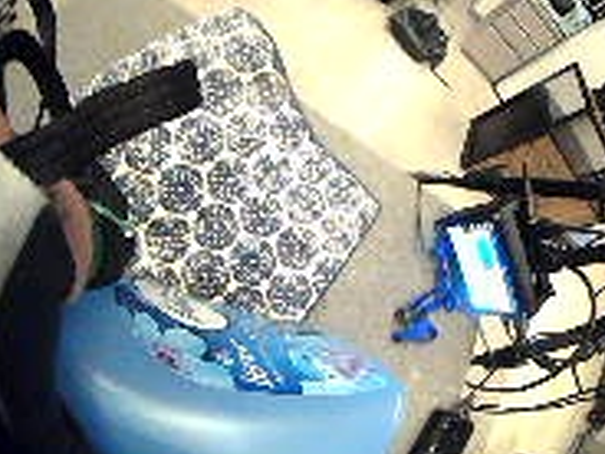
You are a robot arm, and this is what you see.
Q1. How much is the distance from point (251, 162) to point (287, 205), in cm?
A1. 5.0

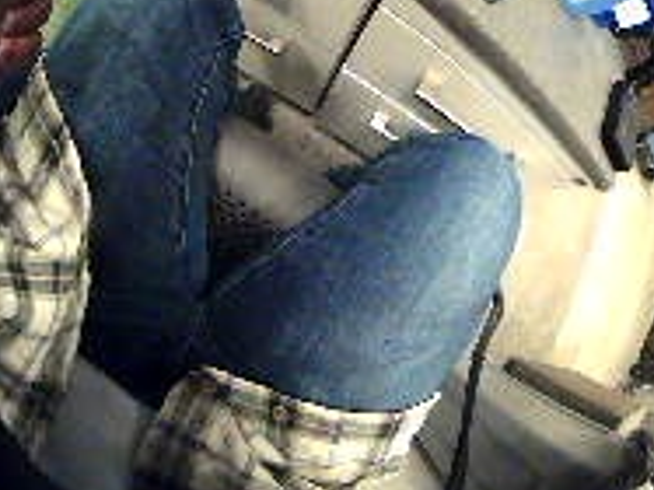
Q2. How much is the distance from point (526, 85) to point (599, 253), in cm?
A2. 122.9

